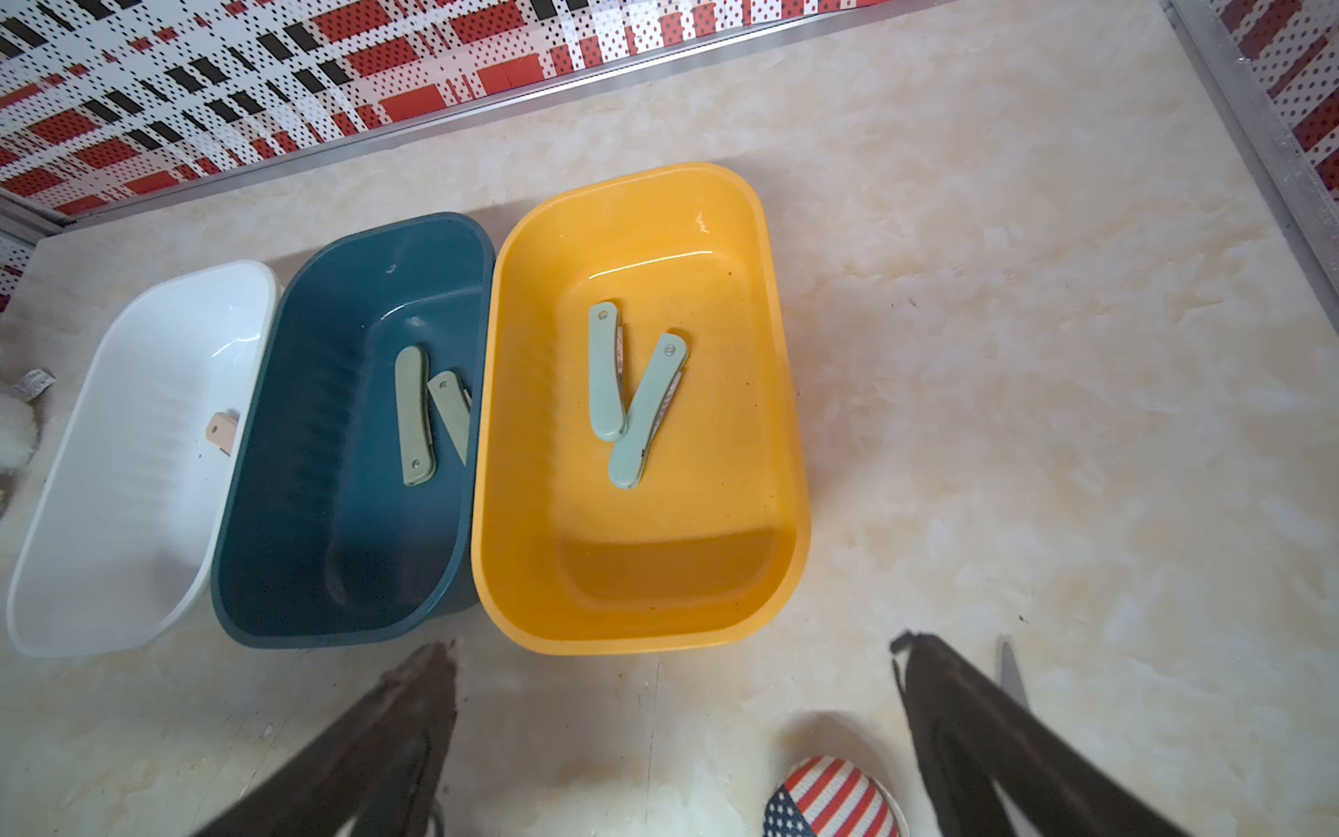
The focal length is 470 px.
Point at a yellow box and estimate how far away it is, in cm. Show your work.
Pixel: (667, 565)
Opposite edges: (598, 184), (654, 650)
Apparent size = sqrt((654 - 598)**2 + (650 - 184)**2) = 469 px
Real size ~ 24.6 cm
Depth = focal length * real size / apparent size = 470 * 24.6 / 469 = 24.7 cm
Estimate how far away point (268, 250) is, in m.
0.455
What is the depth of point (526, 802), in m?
0.253
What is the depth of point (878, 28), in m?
0.380
